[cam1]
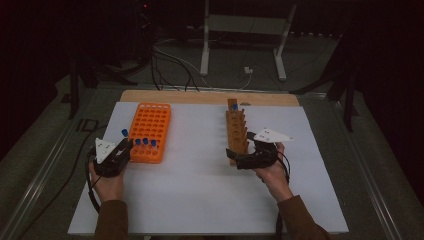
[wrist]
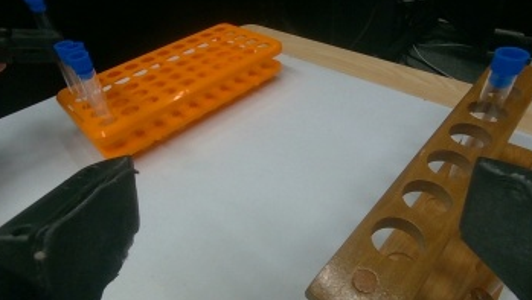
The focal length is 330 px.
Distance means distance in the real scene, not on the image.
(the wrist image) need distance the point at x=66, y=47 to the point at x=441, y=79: 431 millimetres
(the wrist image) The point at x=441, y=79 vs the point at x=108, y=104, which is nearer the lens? The point at x=108, y=104
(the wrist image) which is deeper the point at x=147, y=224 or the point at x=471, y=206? The point at x=147, y=224
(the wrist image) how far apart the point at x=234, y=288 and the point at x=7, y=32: 303 millimetres
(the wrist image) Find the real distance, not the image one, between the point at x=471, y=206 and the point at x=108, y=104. 332 millimetres
